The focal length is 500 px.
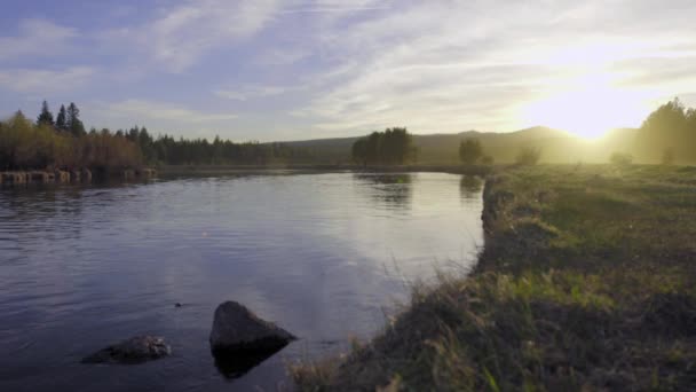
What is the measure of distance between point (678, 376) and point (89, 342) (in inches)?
432

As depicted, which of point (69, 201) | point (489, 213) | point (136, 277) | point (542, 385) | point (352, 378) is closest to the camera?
point (542, 385)

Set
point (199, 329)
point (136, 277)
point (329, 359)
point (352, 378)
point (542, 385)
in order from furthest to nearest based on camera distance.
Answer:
point (136, 277), point (199, 329), point (329, 359), point (352, 378), point (542, 385)

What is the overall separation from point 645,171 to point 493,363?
4866 centimetres

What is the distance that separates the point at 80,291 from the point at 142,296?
204cm

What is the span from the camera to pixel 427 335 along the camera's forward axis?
6867 millimetres

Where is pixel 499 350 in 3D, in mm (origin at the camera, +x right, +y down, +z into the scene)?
(1849, 1877, 6047)

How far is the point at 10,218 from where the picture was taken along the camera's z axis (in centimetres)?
3197

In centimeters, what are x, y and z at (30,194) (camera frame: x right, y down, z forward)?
(-3312, -18, 5172)

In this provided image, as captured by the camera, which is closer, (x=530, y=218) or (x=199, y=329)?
(x=199, y=329)

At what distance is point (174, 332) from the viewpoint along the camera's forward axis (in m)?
11.6

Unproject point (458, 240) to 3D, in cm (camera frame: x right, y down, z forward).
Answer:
(539, 215, 2422)

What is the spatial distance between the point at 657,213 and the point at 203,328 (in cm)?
1551

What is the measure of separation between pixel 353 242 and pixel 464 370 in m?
18.1

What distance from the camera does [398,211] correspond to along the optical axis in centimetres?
3662

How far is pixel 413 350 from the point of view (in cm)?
665

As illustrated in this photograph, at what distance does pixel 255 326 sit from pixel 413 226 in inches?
745

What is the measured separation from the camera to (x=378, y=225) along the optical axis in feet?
96.3

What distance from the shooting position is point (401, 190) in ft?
189

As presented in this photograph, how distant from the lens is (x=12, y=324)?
12.0 meters

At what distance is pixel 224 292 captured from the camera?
1501cm

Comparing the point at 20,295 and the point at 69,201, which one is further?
the point at 69,201

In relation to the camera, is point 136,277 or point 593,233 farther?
point 136,277
